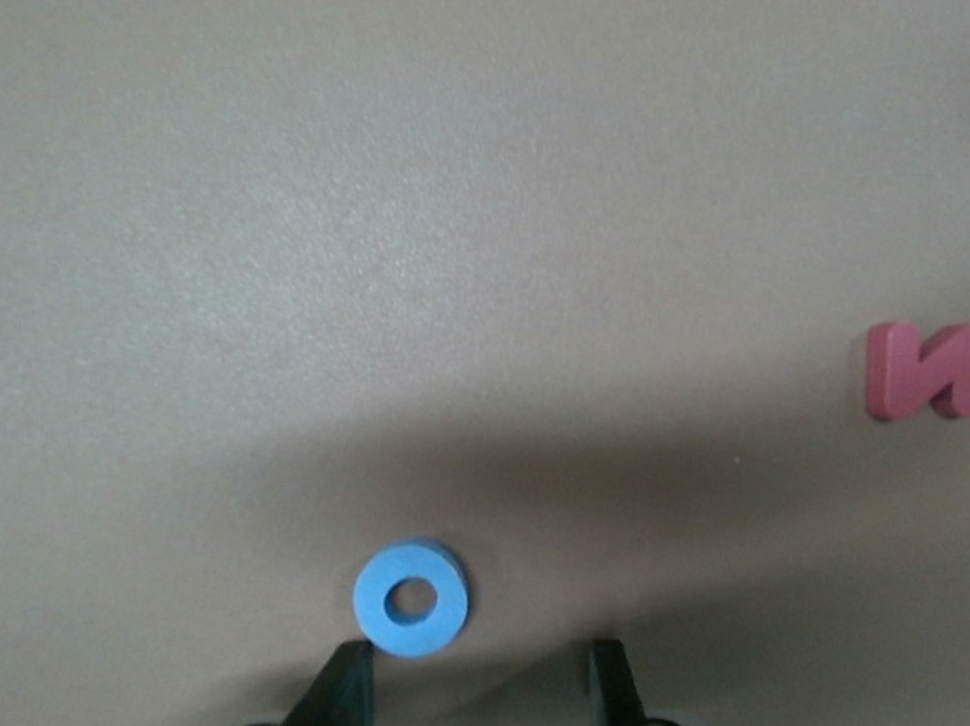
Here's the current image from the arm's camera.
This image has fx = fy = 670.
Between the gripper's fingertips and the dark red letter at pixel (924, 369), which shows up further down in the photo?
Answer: The gripper's fingertips
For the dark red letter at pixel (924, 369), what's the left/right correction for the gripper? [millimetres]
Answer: Right 104 mm
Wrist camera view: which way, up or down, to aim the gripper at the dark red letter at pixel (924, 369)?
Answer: Up
